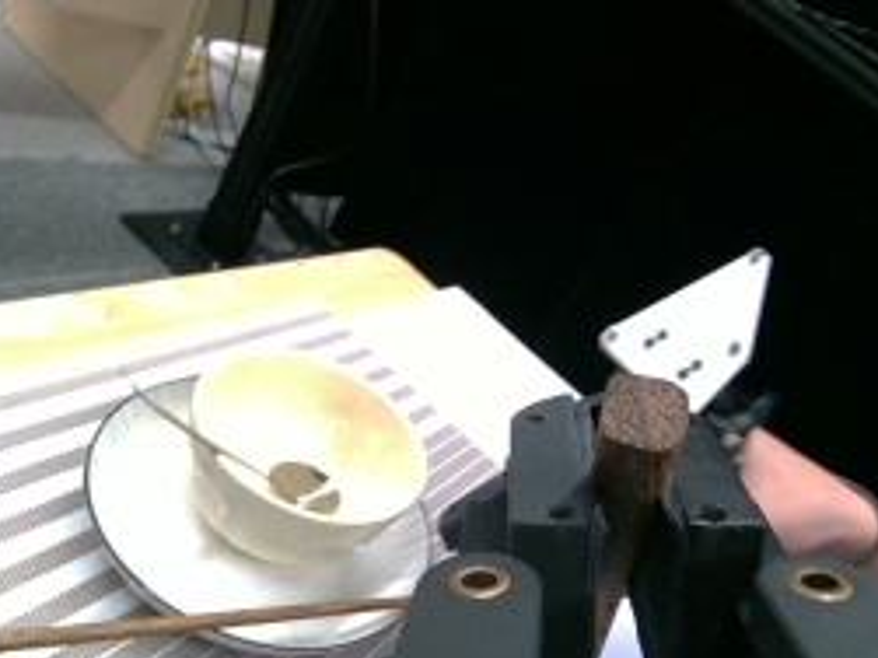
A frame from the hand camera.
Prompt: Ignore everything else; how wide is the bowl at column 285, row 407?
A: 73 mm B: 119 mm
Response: B

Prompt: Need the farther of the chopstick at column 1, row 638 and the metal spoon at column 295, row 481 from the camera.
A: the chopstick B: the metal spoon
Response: B

